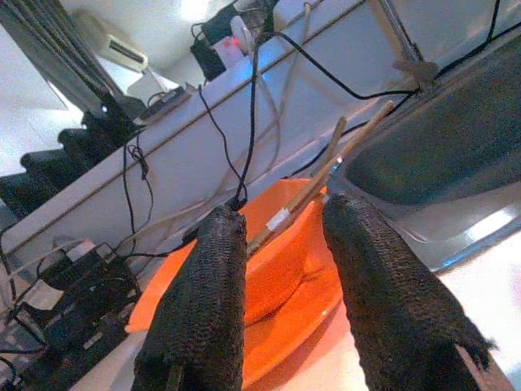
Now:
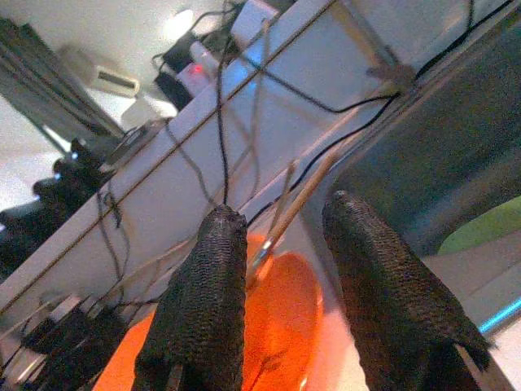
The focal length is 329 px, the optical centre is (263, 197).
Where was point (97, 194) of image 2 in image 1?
[124, 146]
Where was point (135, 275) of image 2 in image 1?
[148, 231]
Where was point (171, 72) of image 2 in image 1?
[206, 42]
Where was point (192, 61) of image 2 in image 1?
[231, 34]
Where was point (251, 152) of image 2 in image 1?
[276, 126]
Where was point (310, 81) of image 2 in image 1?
[340, 67]
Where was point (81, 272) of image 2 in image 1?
[97, 221]
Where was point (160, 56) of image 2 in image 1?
[200, 25]
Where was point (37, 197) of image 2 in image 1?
[61, 145]
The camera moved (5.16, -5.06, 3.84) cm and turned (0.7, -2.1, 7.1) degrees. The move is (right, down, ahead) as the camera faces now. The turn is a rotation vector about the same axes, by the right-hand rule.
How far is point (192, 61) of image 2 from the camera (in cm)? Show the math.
Match in image 1: (231, 34)
Lens distortion: small
With the camera's turn undone = (231, 34) rotated by (-0.7, 2.1, -7.1) degrees = (224, 44)
Shift in x = 224 - 192 = 32 px
Pixels from centre = 224 - 263 = -39 px
Depth = (focal length × move right - pixels from centre × move ahead) / shift = (329 × 5.16 - (-39) × 3.84) / 32 = (1697.64 - (-149.76)) / 32 = 1847.4 / 32 = 57.7 cm
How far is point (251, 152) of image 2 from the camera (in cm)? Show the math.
Match in image 1: (276, 126)
Lens distortion: small
With the camera's turn undone = (276, 126) rotated by (-0.7, 2.1, -7.1) degrees = (279, 128)
Shift in x = 279 - 251 = 28 px
Pixels from centre = 279 - 263 = 16 px
Depth = (focal length × move right - pixels from centre × move ahead) / shift = (329 × 5.16 - 16 × 3.84) / 28 = (1697.64 - 61.44) / 28 = 1636.2 / 28 = 58.4 cm
